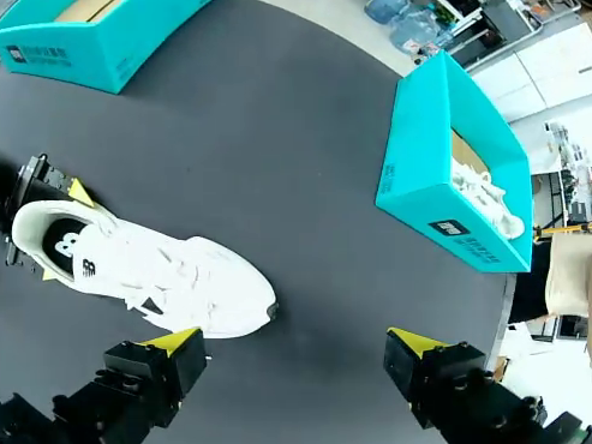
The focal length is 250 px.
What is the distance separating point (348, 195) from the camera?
1.179 ft

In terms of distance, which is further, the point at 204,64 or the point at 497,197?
the point at 497,197

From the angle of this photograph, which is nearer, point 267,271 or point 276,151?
point 267,271

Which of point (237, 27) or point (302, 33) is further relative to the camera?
point (302, 33)

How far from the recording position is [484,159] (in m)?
0.52

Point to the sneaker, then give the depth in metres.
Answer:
(148,269), 0.186 metres

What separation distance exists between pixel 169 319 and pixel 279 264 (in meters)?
0.15

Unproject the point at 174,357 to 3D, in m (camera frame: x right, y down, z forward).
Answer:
(-0.042, 0.046, 0.071)

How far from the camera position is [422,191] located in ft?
0.94

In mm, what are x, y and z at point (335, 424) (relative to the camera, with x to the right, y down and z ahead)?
(64, 323, 306)

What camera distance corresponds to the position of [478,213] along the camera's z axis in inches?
10.67

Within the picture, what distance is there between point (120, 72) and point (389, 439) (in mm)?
775

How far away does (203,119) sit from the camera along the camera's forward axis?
0.30 meters

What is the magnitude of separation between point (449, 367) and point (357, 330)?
11.92 inches

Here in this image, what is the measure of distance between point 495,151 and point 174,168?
684mm

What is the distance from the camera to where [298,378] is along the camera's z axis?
298 millimetres

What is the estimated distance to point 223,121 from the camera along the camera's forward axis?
309mm

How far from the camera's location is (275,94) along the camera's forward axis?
0.34m
